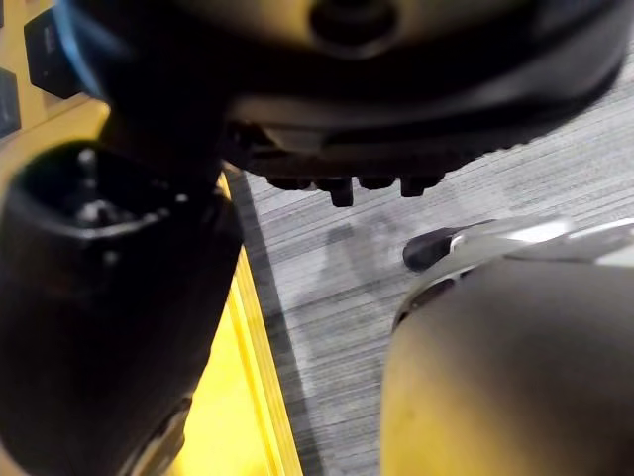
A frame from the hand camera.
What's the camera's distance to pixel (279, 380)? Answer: The range from the camera to pixel (279, 380) is 688 millimetres.
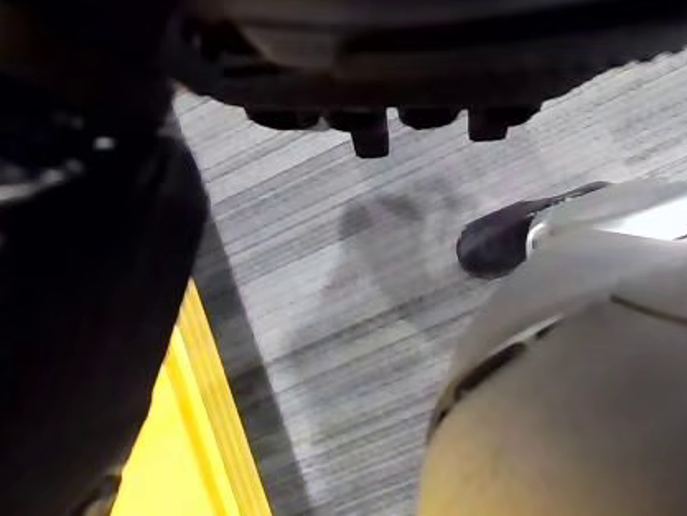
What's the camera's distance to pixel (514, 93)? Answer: The range from the camera to pixel (514, 93) is 77 millimetres.
